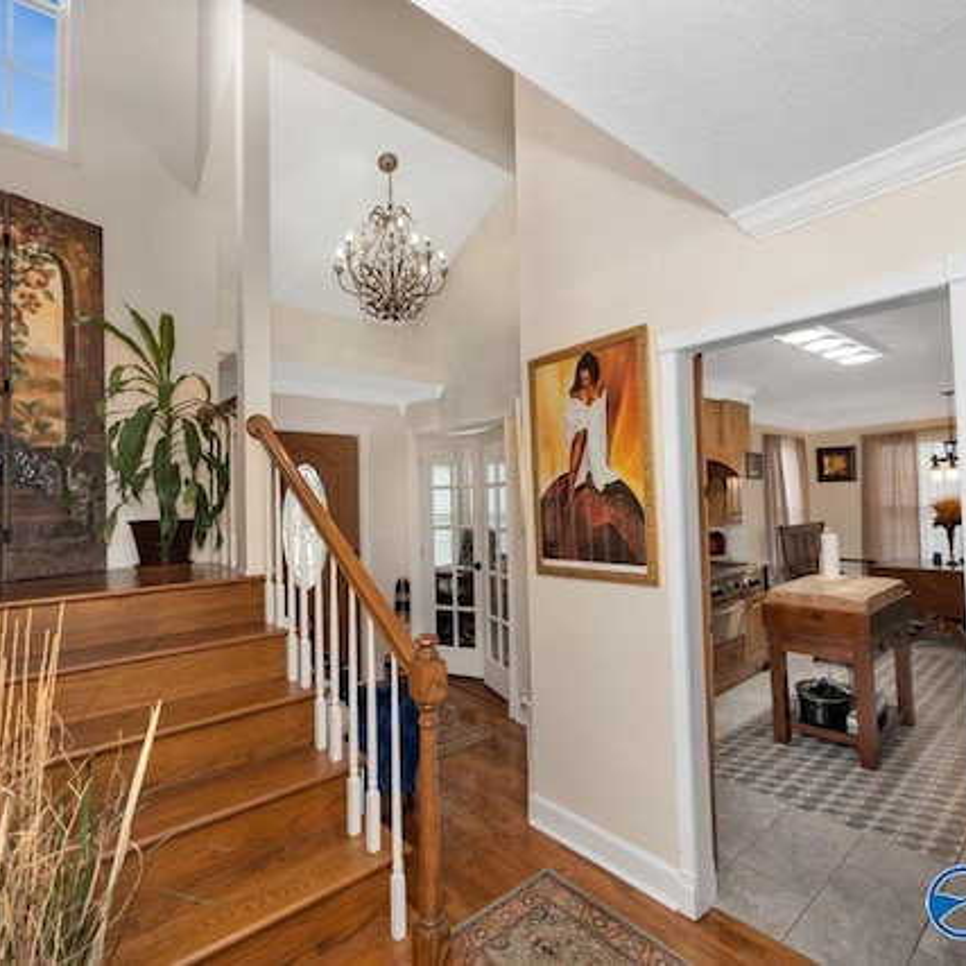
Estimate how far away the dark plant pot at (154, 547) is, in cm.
290.8
